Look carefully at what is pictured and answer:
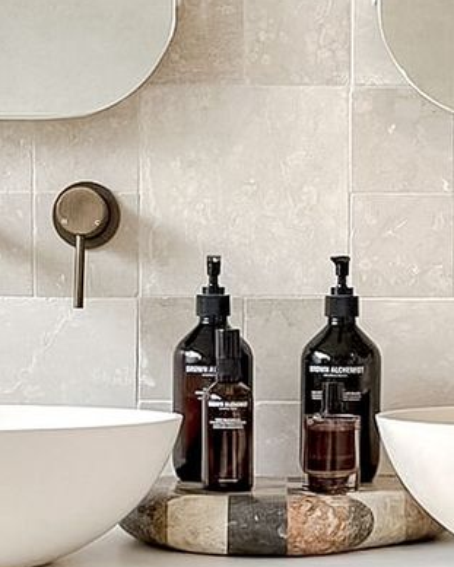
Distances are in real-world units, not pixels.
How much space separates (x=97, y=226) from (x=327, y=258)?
27 cm

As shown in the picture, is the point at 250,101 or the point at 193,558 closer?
the point at 193,558

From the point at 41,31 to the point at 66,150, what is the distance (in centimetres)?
14

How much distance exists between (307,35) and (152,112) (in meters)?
0.20

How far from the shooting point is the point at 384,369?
178cm

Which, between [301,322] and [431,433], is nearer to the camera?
[431,433]

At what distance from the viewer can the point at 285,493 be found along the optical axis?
154 cm

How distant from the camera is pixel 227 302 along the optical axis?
1.64 m

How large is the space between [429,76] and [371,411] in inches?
15.3

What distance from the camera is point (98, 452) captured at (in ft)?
4.23

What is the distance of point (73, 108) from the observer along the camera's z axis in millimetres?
1758

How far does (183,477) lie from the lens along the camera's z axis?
5.33 feet

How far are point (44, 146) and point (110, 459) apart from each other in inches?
23.1

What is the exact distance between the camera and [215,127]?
1.79 metres

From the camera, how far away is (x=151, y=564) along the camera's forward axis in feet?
4.62

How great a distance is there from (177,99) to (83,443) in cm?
62

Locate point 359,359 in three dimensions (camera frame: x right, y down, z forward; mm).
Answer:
(142, 81, 1646)

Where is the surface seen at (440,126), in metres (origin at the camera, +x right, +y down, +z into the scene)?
(0.24, -0.18, 1.79)

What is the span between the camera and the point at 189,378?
5.39 ft

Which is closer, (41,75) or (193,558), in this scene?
(193,558)

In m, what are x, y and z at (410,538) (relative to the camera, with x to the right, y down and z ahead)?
(0.18, 0.25, 1.52)
